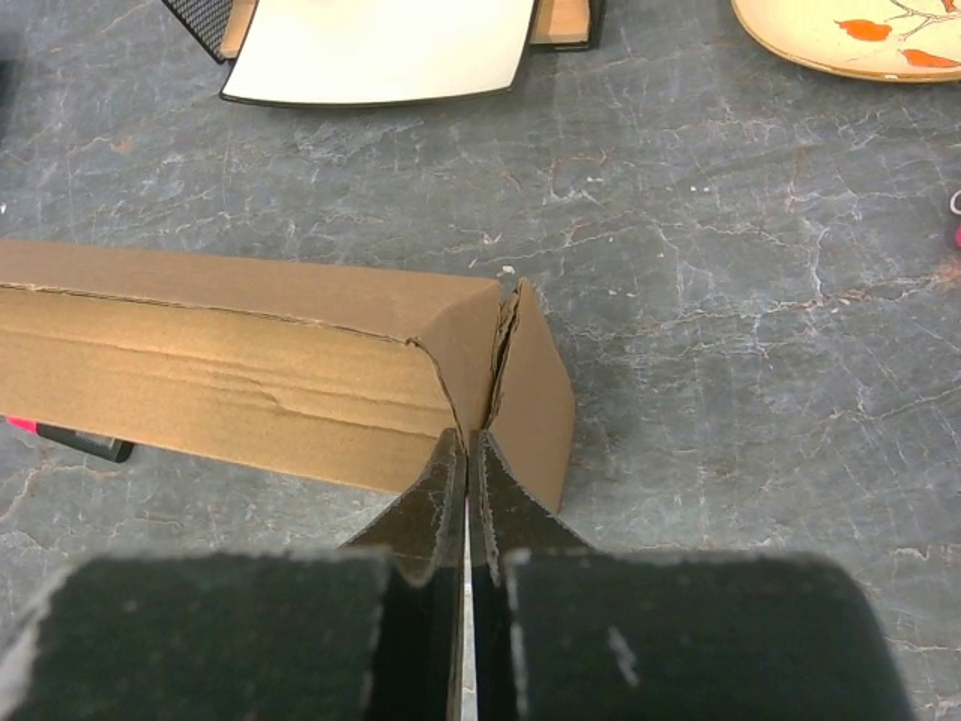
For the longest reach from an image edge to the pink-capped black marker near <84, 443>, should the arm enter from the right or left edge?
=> right
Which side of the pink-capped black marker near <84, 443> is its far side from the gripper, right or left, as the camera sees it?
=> left
